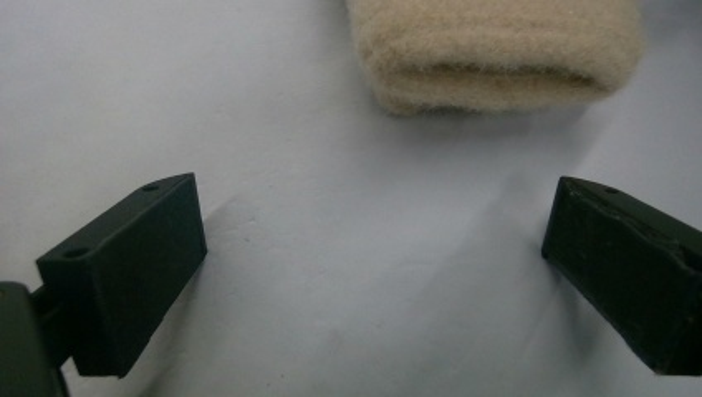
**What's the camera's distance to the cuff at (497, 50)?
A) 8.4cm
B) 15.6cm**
A

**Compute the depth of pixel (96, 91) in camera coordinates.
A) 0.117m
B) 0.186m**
A

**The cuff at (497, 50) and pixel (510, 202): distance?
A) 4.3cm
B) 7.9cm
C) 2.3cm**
A

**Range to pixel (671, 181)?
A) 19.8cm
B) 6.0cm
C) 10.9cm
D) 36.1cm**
C

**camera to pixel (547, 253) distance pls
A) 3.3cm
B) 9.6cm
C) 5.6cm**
B

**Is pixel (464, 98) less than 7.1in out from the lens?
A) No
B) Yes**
B

